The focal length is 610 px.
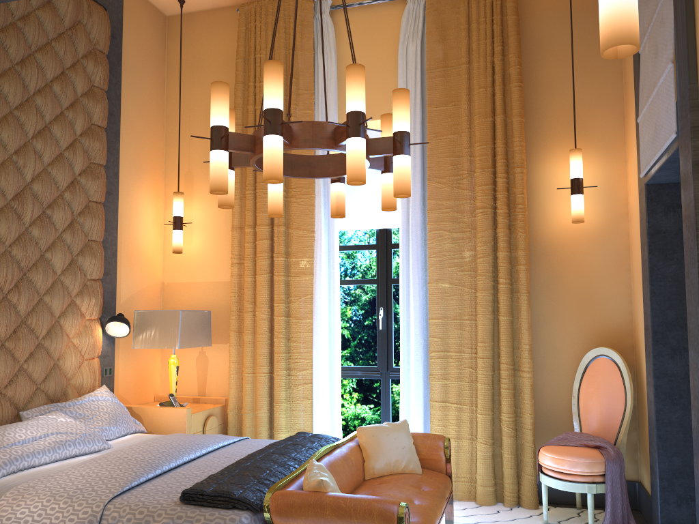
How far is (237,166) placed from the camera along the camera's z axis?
322 cm

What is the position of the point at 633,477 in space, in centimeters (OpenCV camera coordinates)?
(202, 144, 430)

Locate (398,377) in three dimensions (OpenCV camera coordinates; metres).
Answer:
(0.41, 0.86, 5.08)

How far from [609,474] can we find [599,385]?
0.66m

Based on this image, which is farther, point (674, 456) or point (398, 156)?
point (674, 456)

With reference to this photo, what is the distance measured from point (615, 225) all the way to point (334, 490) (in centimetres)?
302

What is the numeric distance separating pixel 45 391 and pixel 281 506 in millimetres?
2291

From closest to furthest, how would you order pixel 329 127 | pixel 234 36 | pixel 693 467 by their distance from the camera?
pixel 329 127 < pixel 693 467 < pixel 234 36

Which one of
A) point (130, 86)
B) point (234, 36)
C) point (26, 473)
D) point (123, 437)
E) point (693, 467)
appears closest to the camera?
point (26, 473)

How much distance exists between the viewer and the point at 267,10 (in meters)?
5.18

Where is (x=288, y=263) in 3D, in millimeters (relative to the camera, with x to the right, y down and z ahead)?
(-504, -97, 4997)

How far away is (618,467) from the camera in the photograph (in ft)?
12.4

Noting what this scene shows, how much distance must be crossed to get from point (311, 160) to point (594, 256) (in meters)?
2.35

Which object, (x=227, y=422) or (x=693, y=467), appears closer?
(x=693, y=467)

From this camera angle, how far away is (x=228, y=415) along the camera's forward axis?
499 centimetres

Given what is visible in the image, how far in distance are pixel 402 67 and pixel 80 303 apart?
3.07 m

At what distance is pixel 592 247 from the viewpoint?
4.49m

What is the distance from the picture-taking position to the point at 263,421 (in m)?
4.87

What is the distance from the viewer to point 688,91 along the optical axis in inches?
105

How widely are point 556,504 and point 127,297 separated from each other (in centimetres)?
371

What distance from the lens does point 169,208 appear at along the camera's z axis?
5515 mm

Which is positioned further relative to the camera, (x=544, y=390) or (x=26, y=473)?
(x=544, y=390)

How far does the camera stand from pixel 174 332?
4.63 m
